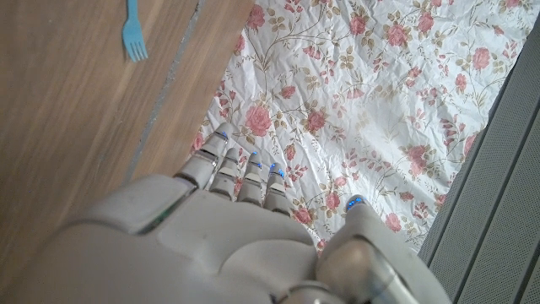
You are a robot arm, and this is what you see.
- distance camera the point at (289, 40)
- 53.9 cm.
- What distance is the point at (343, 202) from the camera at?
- Close to 60.0 cm.
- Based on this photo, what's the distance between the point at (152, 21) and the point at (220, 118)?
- Roughly 34.6 cm.
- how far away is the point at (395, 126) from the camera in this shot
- The point at (395, 126) sits about 59.9 cm away.
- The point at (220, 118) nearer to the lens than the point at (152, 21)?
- Nope
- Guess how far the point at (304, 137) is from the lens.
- The point at (304, 137) sits about 58.1 cm away.
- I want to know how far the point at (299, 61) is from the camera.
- The point at (299, 61) sits about 54.6 cm away.
